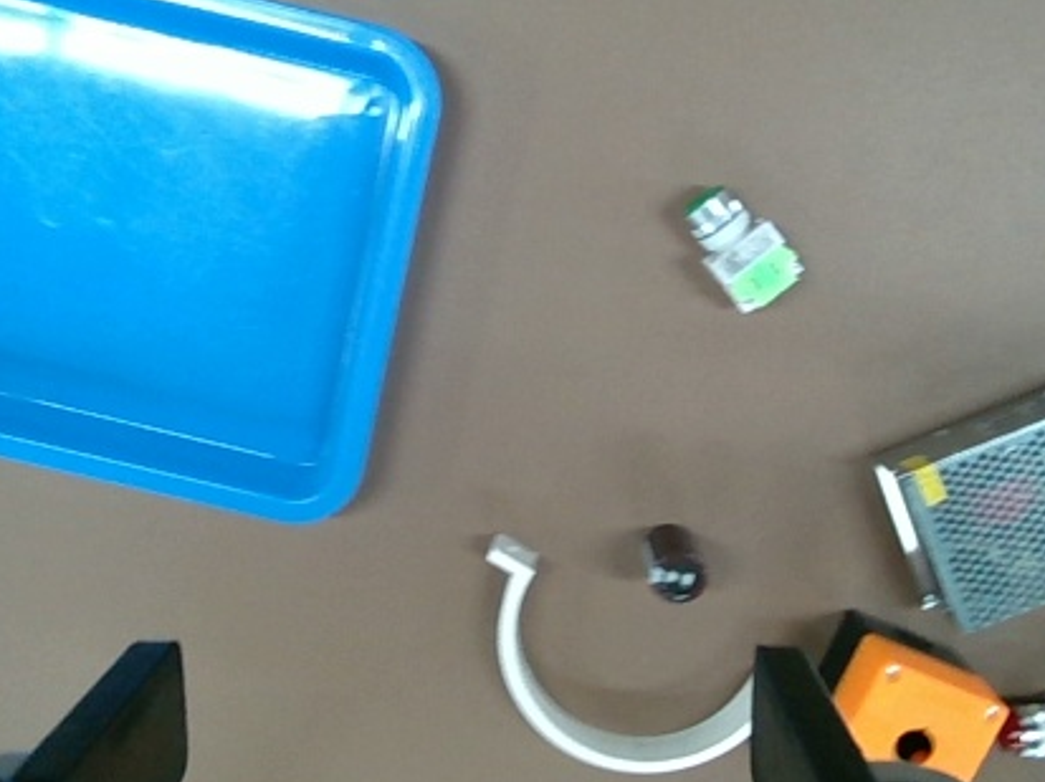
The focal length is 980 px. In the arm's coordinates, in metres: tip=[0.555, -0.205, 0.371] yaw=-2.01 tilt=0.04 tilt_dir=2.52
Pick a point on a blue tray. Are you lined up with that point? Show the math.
Blue tray: pixel (92, 208)
Where the gripper would land: (516, 357)
Offset right in the picture ~ -0.227 m
Offset up in the picture ~ 0.086 m
Picture right, in the arm's axes = (cos(yaw), sin(yaw)) = (cos(-2.01), sin(-2.01)) = (-0.425, -0.905)
Picture up, in the arm's axes = (-sin(yaw), cos(yaw)) = (0.905, -0.425)
Move = offset right * picture right + offset up * picture up = -0.227 * (-0.425, -0.905) + 0.086 * (0.905, -0.425) = (0.174, 0.169) m
Goal = tip + move = (0.555, -0.205) + (0.174, 0.169) = (0.729, -0.036) m
Length of the move = sqrt(0.174**2 + 0.169**2) = 0.243 m
Lined up (within 0.02 m)? 0.243 >= 0.02, so no
